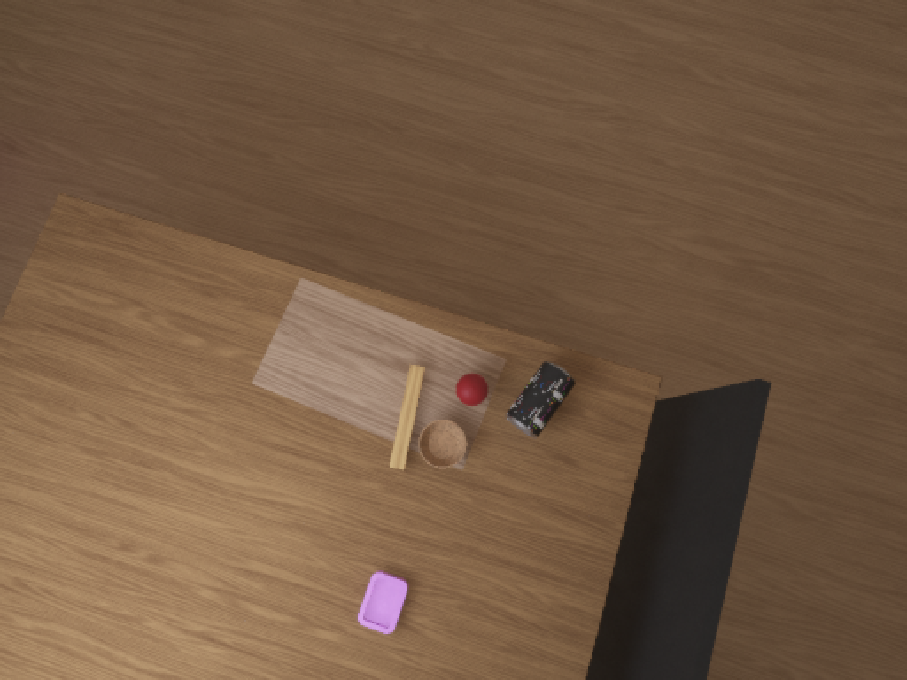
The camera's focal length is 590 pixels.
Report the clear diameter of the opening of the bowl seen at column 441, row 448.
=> about 7.7 centimetres
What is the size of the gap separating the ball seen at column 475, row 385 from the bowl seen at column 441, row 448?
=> about 3.6 centimetres
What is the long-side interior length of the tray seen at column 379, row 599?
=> about 7.0 centimetres
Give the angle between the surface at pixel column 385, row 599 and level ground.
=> about 1 deg
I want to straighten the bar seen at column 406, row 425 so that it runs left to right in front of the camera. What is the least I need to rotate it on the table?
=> about 79 deg
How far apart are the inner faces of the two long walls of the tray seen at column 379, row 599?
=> about 4.7 centimetres
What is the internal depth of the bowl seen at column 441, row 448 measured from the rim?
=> about 2.1 centimetres
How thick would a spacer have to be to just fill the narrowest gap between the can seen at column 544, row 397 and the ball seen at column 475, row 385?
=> about 4.4 centimetres
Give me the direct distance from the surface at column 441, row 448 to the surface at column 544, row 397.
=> about 20.0 centimetres
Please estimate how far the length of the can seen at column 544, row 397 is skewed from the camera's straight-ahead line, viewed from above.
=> about 37 deg
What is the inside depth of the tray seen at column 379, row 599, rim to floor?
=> about 0.8 centimetres
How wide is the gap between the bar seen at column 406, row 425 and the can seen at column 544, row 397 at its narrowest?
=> about 15.4 centimetres
